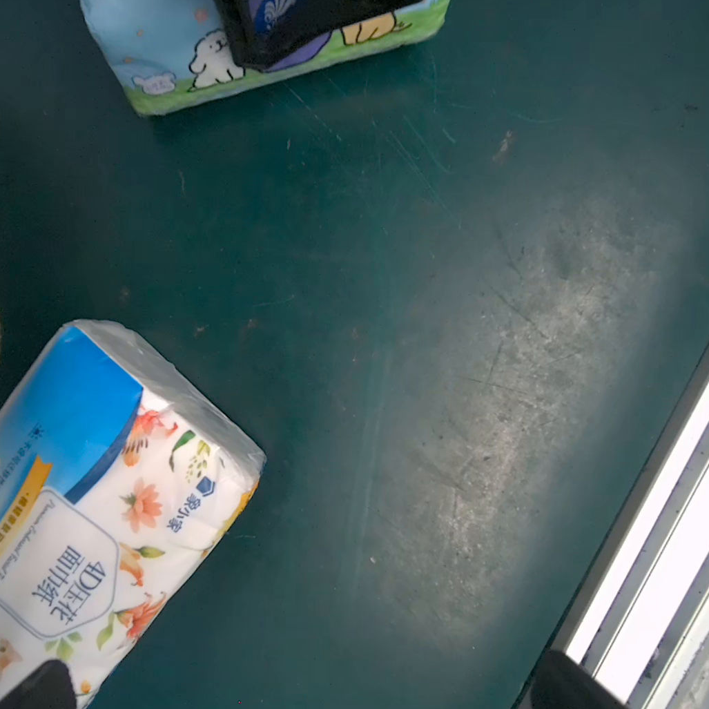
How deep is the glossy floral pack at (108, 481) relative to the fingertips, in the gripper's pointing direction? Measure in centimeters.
Approx. 6.3 centimeters
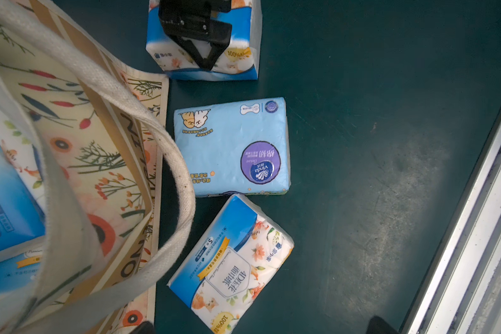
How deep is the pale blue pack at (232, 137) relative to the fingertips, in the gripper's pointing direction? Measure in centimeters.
Approx. 18.7 centimeters
